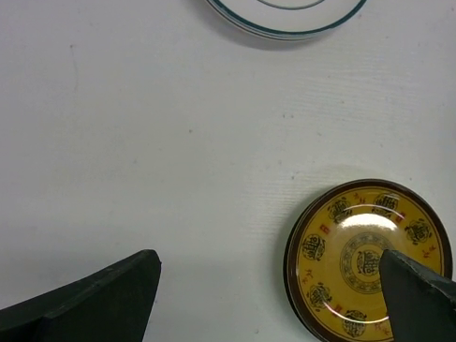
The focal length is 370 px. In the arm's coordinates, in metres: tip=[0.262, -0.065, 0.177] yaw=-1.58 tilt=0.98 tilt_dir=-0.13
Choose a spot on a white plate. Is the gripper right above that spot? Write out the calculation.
White plate: pixel (275, 11)
Spot straight below the gripper: (242, 253)
Gap right in the picture ≈ 0.027 m
Gap up in the picture ≈ 0.214 m
Picture right, in the arm's axes = (cos(yaw), sin(yaw)) = (cos(-1.58), sin(-1.58)) = (-0.009, -1.000)
Picture up, in the arm's axes = (-sin(yaw), cos(yaw)) = (1.000, -0.009)
Move = gap right · picture right + gap up · picture up = 0.027 · (-0.009, -1.000) + 0.214 · (1.000, -0.009) = (0.214, -0.029) m
Goal = tip + move = (0.262, -0.065) + (0.214, -0.029) = (0.476, -0.094) m
Length of the move = √(0.214² + (-0.029)²) = 0.216 m
Lined up (within 0.02 m)? 0.216 ≥ 0.02, so no
